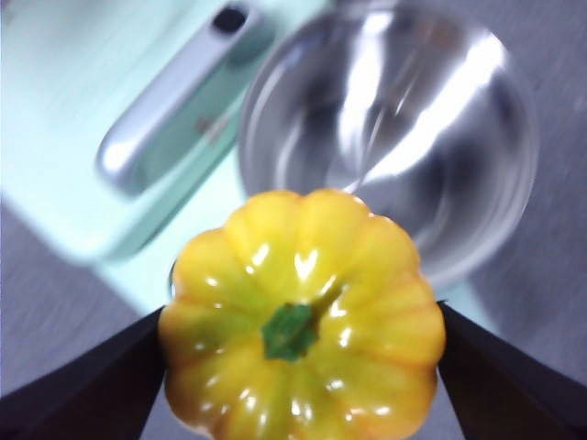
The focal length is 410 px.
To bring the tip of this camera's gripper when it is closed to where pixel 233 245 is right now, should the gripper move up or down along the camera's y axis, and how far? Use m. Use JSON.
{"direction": "up", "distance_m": 0.023}

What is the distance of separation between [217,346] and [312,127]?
0.207 metres

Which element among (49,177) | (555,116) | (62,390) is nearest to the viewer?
(62,390)

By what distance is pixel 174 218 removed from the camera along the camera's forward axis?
0.297 meters

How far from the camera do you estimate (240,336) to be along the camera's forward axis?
92 millimetres

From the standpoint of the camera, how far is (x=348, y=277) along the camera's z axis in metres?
0.095

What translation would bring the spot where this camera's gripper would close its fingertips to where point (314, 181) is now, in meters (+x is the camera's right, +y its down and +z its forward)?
(0.008, -0.055, 0.160)

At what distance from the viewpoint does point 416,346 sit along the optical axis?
9.1 cm

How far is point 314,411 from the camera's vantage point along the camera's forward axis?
85 millimetres

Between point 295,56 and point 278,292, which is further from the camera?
point 295,56

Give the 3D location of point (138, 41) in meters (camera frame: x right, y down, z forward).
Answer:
(-0.109, -0.118, 0.278)

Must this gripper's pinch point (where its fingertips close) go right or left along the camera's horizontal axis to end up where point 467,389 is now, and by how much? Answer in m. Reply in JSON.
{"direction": "right", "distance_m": 0.038}

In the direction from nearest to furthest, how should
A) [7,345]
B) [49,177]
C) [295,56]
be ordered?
1. [295,56]
2. [49,177]
3. [7,345]

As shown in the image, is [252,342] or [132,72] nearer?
[252,342]

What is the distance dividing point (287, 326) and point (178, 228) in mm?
225

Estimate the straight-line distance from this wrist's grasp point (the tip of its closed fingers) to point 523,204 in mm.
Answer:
144

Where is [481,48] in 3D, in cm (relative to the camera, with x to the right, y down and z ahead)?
(9.3, -8.8, 21.4)

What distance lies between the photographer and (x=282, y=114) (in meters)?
0.255

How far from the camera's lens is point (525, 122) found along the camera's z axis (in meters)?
0.211

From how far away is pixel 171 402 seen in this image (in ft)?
0.307

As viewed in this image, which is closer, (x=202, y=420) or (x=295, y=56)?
(x=202, y=420)

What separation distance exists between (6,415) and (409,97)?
0.248m

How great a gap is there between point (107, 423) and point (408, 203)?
0.226m

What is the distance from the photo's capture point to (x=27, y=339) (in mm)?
338

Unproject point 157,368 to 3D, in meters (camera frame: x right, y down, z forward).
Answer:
(-0.037, 0.039, 0.108)

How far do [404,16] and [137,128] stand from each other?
6.34 inches

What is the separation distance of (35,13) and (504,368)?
345 mm
